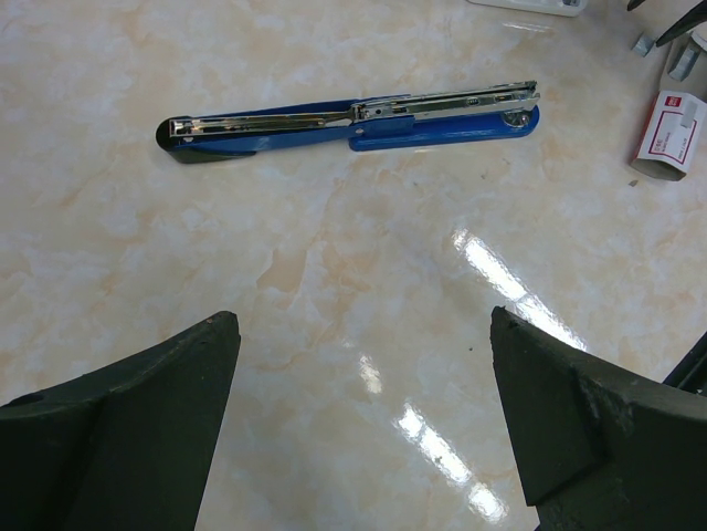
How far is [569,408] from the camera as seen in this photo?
3.52 inches

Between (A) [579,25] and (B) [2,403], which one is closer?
(B) [2,403]

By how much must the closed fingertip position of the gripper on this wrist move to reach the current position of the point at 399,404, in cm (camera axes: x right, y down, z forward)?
(2.7, 7.5, 14.6)

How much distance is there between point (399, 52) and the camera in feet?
1.168

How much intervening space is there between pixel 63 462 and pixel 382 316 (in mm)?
251

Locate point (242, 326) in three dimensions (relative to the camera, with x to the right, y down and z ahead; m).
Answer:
(-0.082, 0.042, 0.303)

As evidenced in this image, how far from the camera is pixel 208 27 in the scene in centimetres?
35.4

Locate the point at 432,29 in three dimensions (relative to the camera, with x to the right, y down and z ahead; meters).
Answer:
(0.062, -0.200, 0.362)

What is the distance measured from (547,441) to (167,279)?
10.90 inches

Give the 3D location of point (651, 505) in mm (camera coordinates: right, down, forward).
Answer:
(45, 37, 66)

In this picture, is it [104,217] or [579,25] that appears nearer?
[104,217]

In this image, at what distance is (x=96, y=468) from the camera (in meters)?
0.073

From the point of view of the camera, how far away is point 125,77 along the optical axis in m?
0.341

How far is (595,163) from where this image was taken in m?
0.342

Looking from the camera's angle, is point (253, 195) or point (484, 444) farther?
point (253, 195)

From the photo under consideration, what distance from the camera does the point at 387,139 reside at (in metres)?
0.330

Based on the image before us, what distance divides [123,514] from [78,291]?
0.271m

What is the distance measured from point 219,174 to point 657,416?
31.7 cm

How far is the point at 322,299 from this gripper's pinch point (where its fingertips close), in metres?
0.162

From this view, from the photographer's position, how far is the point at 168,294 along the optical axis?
1.001 ft

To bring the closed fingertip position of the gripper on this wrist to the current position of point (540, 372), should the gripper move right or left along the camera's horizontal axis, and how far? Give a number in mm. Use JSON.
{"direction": "right", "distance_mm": 43}

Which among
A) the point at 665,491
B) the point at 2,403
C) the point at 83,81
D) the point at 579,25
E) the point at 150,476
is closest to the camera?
the point at 665,491

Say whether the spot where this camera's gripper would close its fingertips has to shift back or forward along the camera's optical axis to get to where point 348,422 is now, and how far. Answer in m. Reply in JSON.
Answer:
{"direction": "forward", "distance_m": 0.142}

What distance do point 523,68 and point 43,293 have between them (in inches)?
16.09

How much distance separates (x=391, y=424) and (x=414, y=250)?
12.3 cm

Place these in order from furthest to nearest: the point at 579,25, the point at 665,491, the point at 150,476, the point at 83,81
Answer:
1. the point at 579,25
2. the point at 83,81
3. the point at 150,476
4. the point at 665,491

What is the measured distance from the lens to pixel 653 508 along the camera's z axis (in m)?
0.066
